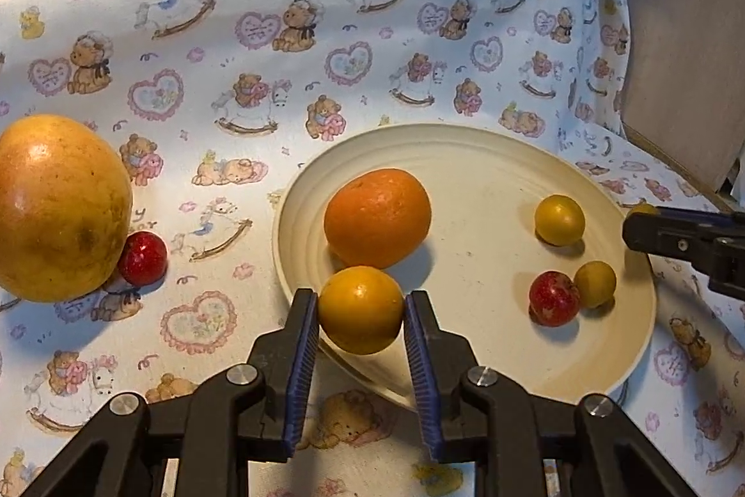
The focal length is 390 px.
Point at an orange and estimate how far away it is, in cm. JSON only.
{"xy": [378, 218], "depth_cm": 16.3}
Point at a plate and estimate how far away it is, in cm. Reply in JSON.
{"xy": [481, 256], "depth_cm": 20.0}
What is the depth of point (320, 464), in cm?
11.9
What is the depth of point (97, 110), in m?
0.200
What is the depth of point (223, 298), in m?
0.174
